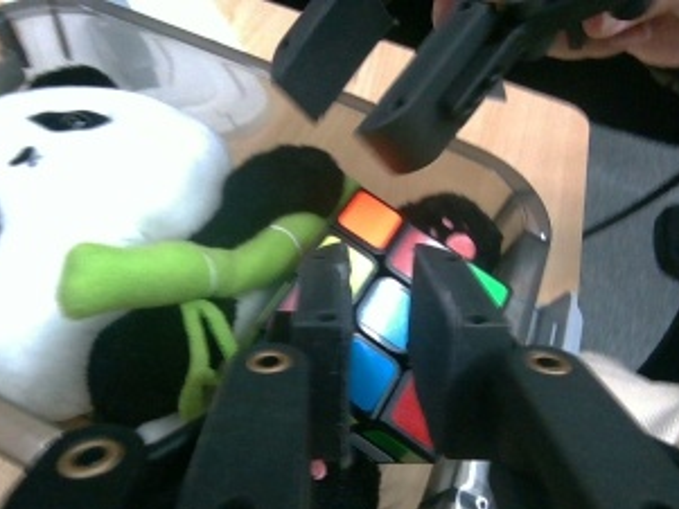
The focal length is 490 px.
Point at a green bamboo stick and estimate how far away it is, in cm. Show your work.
Pixel: (183, 271)
Edges: (189, 242), (197, 300)
Span in pixels = sqrt((197 - 189)**2 + (300 - 242)**2) = 59 px
Physical span ~ 1.7 cm
Depth = focal length * physical span / span in pixels = 490 * 1.7 / 59 = 14.1 cm
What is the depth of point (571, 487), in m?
0.05
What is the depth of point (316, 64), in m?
0.14
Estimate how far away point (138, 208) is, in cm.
16.3
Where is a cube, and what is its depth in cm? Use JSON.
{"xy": [368, 219], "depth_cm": 14.1}
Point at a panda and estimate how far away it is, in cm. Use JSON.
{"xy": [84, 183], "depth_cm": 15.9}
